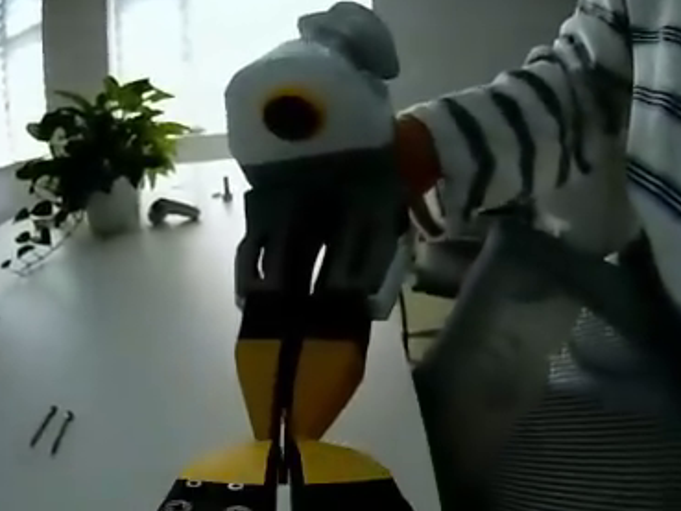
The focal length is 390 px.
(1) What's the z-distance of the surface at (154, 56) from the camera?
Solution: 2.17 m
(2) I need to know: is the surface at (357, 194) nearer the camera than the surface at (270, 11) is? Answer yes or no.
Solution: yes
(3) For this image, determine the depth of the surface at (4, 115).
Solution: 2.27 m
